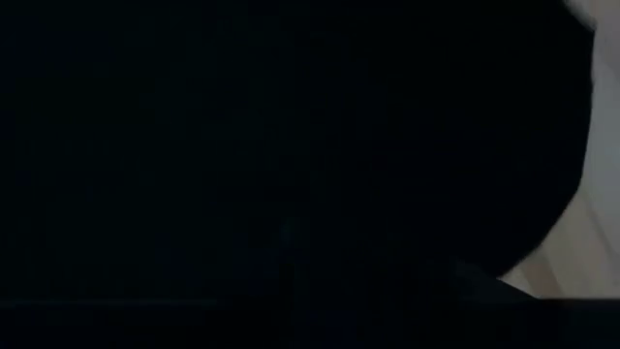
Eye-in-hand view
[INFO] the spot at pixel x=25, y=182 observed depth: 162 mm.
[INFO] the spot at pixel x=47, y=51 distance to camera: 168 mm.
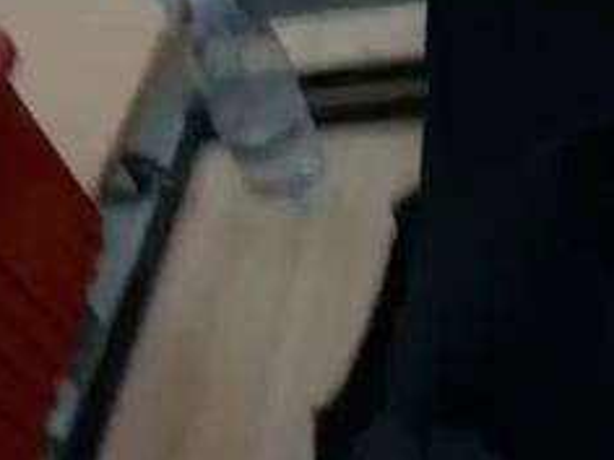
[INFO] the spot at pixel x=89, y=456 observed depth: 683 mm.
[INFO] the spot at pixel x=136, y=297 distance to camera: 780 mm.
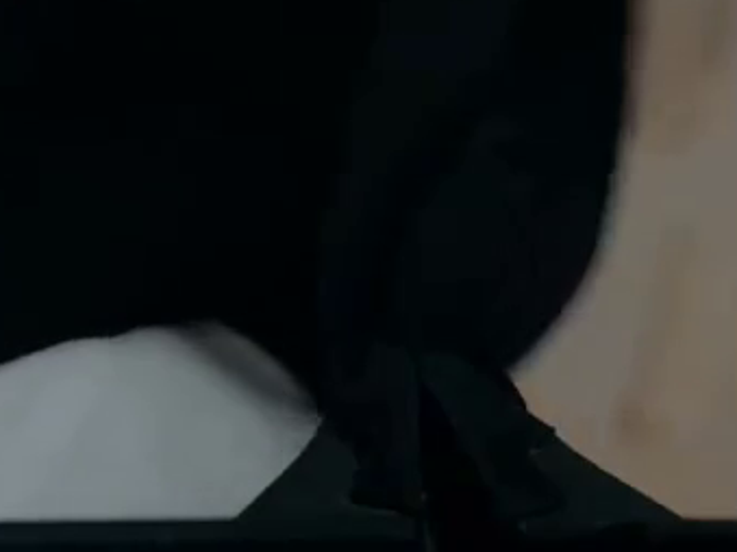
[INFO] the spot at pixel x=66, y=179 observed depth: 325 mm.
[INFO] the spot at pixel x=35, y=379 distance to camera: 306 mm.
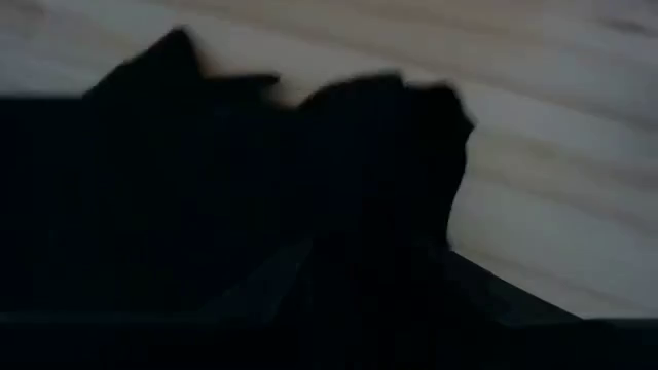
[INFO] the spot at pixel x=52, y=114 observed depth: 231 mm.
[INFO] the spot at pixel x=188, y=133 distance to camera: 211 mm.
